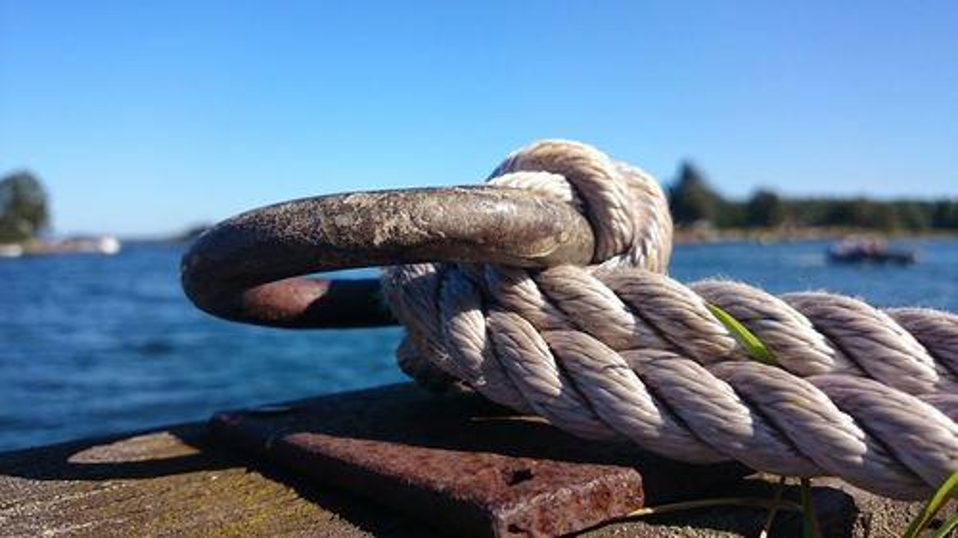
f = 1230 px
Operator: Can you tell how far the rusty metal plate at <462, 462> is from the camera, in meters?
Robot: 0.291 meters
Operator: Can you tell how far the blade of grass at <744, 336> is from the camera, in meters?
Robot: 0.286 meters
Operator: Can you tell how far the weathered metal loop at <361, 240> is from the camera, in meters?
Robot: 0.285 meters
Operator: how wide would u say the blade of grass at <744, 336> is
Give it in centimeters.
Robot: 0.3 centimeters
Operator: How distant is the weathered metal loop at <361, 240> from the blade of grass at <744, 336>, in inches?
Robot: 3.6 inches
